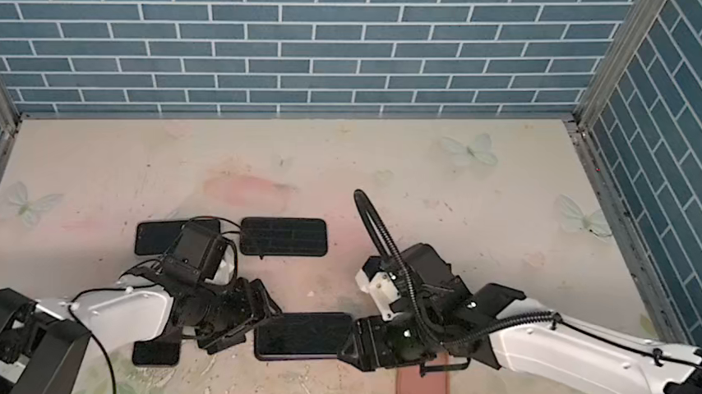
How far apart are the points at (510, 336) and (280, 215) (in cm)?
54.3
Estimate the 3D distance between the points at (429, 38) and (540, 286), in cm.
48.4
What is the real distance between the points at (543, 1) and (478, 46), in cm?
13.3
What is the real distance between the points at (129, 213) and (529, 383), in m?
0.708
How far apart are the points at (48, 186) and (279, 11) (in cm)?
53.3
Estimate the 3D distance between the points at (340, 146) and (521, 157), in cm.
35.5
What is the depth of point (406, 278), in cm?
69.4
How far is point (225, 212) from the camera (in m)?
1.091
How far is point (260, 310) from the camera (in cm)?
83.2
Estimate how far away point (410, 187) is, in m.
1.122
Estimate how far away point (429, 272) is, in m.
0.695
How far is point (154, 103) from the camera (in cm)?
126.1
